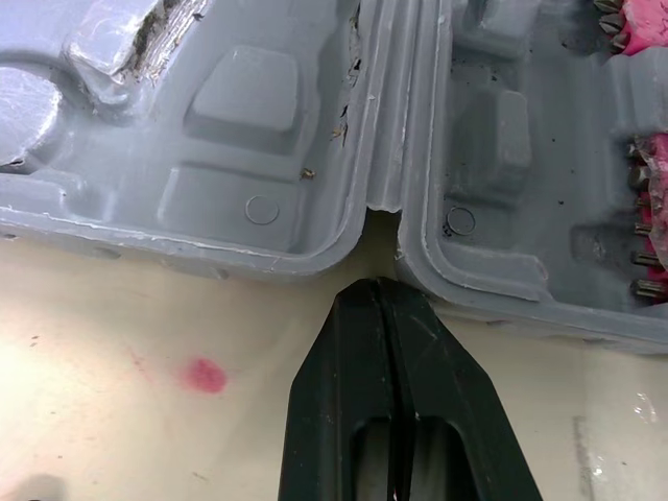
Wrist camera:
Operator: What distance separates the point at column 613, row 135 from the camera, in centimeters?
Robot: 11.1 cm
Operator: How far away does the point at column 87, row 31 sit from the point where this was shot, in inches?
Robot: 3.9 in
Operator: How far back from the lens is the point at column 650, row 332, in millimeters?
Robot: 87 mm
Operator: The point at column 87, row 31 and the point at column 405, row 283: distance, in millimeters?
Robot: 99 mm
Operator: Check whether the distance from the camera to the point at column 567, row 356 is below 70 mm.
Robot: no
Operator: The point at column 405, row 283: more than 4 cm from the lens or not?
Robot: yes
